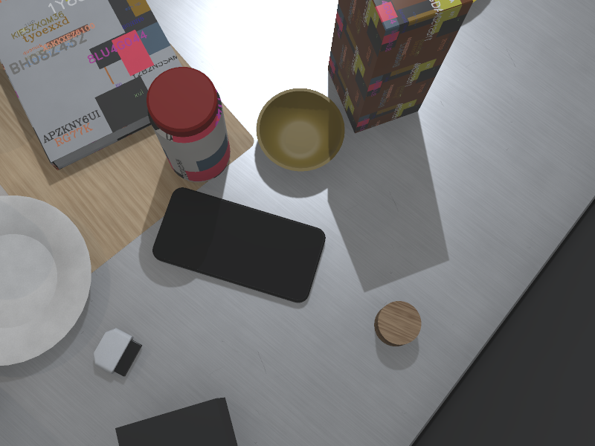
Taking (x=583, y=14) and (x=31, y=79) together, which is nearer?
(x=31, y=79)

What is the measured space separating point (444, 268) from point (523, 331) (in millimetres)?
107

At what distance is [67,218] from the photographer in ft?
2.108

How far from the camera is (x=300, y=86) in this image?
0.697 meters

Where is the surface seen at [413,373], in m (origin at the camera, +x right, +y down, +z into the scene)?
(0.105, 0.137, 0.635)

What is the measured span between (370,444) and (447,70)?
1.217 feet

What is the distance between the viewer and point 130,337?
62.5cm

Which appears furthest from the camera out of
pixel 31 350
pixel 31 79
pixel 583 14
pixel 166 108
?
pixel 583 14

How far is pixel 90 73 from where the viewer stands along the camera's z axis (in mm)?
669

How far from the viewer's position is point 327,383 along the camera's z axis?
630mm

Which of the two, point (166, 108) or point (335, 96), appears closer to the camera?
point (166, 108)

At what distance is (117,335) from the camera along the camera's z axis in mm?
624

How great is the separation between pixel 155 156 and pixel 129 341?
178mm

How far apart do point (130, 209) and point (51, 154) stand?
3.44 inches

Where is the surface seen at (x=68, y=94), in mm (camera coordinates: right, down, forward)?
(-217, -122, 663)

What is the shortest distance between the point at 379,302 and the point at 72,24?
0.398 metres

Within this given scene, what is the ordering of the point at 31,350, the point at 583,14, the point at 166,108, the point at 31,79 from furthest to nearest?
the point at 583,14, the point at 31,79, the point at 31,350, the point at 166,108

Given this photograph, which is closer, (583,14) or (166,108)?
(166,108)

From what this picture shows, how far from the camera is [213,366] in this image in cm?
63.1

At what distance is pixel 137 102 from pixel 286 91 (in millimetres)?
142

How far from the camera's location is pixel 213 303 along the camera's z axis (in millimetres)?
644

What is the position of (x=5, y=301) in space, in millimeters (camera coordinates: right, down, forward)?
(-265, 71, 635)

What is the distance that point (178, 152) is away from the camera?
584 mm
